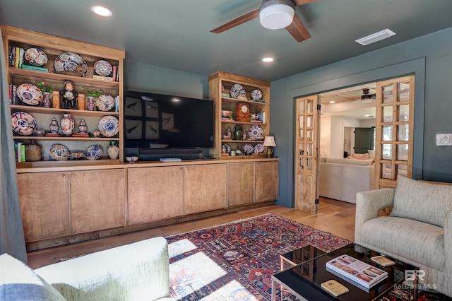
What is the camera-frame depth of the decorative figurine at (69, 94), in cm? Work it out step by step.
Edge pixels: (68, 79), (68, 108)
Physical span parallel to the image plane ≈ 36.1 cm
Span in the image = 108 − 79 = 29 px
Focal length ≈ 230 px
Depth = focal length × physical span ÷ span in the image = 230 × 36.1 ÷ 29 = 286.3 cm
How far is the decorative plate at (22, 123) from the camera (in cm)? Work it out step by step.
Edge pixels: (11, 123), (37, 123)
Physical span parallel to the image plane ≈ 29.9 cm
Span in the image = 37 − 11 = 26 px
Depth = focal length × physical span ÷ span in the image = 230 × 29.9 ÷ 26 = 264.5 cm
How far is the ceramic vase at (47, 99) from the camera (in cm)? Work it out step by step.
Edge pixels: (47, 91), (46, 107)
Physical span parallel to the image plane ≈ 19.1 cm
Span in the image = √((47 − 46)² + (107 − 91)²) = 16 px
Depth = focal length × physical span ÷ span in the image = 230 × 19.1 ÷ 16 = 274.6 cm
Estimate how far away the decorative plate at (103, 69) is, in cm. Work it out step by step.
Edge pixels: (93, 68), (112, 68)
Physical span parallel to the image plane ≈ 25.5 cm
Span in the image = 112 − 93 = 19 px
Depth = focal length × physical span ÷ span in the image = 230 × 25.5 ÷ 19 = 308.7 cm
